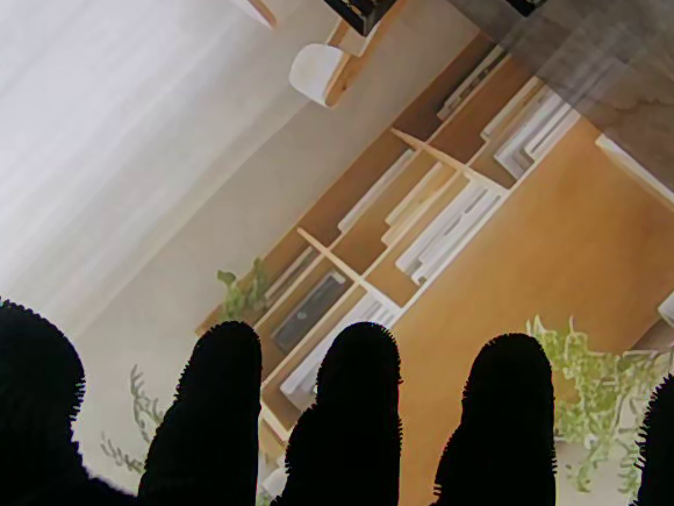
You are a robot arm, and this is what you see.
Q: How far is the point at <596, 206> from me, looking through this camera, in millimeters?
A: about 515 mm
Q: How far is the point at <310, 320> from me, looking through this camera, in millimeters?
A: about 502 mm
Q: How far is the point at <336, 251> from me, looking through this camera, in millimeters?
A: about 506 mm
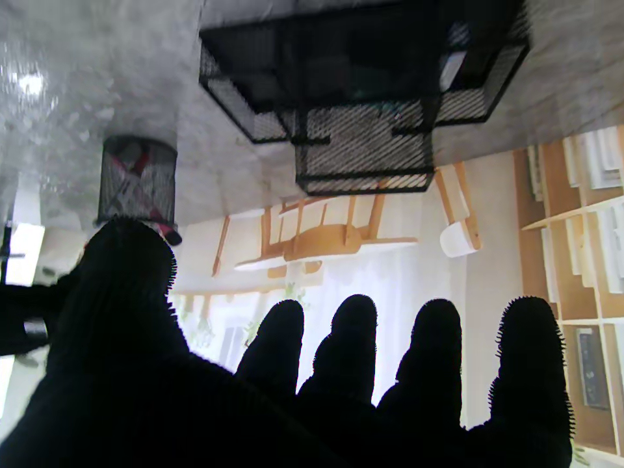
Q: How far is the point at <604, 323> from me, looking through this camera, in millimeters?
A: about 338 mm
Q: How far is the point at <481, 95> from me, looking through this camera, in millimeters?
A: about 294 mm
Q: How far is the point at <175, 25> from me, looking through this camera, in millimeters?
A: about 244 mm
